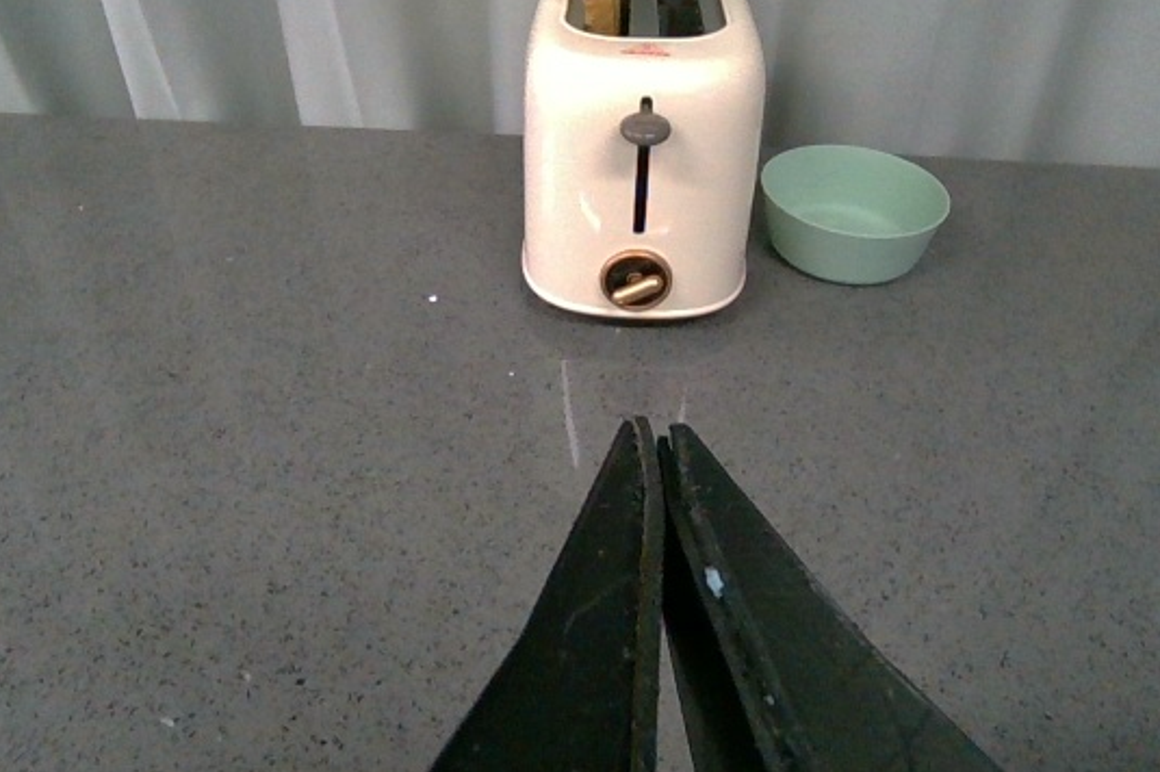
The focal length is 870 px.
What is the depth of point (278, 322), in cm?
51.8
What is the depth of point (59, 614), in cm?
35.2
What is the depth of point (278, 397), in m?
0.46
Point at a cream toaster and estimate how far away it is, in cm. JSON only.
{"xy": [642, 118], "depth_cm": 41.2}
